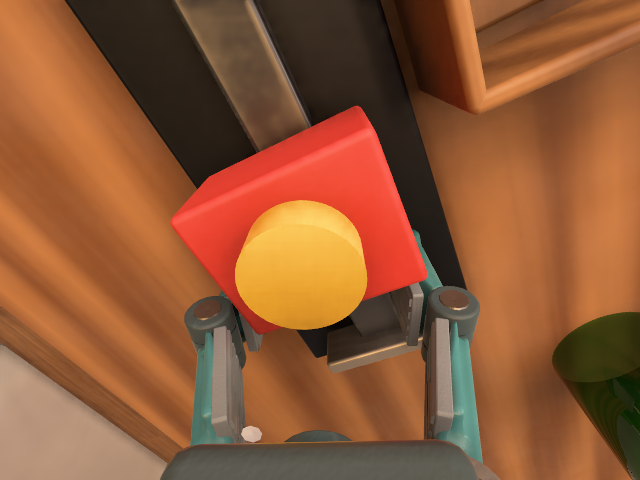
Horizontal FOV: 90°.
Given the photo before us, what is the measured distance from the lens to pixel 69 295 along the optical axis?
17.3 cm

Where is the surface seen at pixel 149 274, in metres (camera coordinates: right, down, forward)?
(-0.087, 0.018, 0.165)

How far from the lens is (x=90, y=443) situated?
59.59 inches

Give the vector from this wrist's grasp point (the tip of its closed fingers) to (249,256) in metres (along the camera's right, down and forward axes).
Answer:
(-0.019, -0.010, -0.066)

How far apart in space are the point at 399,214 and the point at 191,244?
0.174 ft

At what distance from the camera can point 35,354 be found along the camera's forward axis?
1.375 m

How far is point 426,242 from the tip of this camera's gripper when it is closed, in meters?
0.046

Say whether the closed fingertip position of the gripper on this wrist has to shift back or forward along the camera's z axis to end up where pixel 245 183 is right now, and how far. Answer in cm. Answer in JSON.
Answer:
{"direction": "back", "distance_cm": 6.0}

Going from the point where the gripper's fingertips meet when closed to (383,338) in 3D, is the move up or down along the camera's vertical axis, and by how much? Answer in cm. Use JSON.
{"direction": "down", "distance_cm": 3.3}

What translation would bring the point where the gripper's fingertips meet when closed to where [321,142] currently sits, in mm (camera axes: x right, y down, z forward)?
(-4, -36, -60)

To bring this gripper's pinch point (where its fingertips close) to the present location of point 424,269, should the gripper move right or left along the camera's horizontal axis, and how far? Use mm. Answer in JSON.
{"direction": "right", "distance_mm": 24}

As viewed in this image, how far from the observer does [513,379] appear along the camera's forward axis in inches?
8.01

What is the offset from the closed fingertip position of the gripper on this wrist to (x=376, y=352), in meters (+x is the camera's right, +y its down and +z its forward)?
(0.022, 0.039, 0.013)

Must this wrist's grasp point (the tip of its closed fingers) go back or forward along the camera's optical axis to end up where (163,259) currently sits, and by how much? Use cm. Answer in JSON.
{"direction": "forward", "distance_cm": 2.4}

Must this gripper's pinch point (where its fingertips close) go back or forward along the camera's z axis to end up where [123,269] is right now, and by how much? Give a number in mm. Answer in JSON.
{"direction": "forward", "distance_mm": 28}

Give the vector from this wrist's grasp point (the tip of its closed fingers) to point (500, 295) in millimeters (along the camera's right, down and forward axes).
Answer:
(90, 16, 33)

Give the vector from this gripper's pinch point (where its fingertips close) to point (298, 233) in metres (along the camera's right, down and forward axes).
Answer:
(-0.009, -0.015, -0.069)

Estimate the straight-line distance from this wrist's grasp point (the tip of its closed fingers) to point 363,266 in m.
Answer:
0.065

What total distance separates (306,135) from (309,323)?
0.051 meters

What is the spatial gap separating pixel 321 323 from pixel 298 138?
51 millimetres
